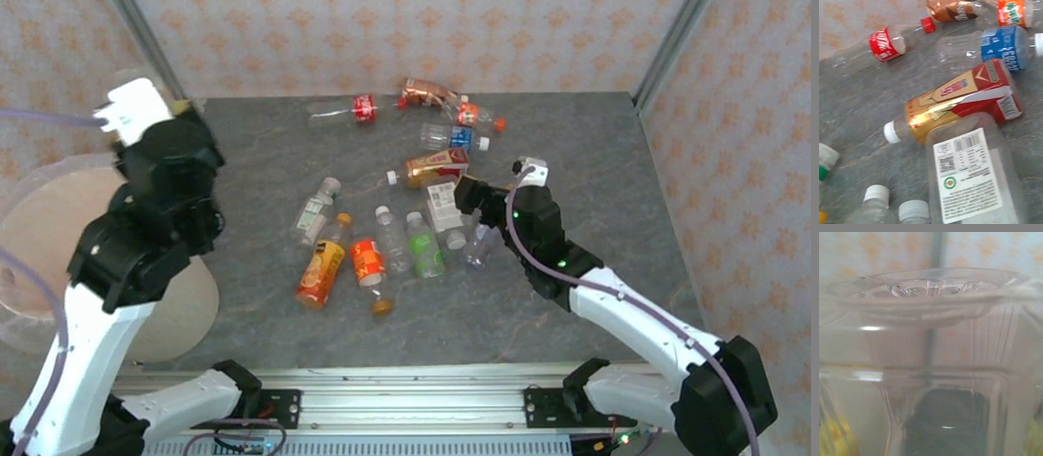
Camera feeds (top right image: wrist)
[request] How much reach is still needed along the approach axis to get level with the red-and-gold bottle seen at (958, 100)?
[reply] about 20 centimeters
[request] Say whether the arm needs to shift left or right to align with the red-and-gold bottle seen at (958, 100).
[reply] right
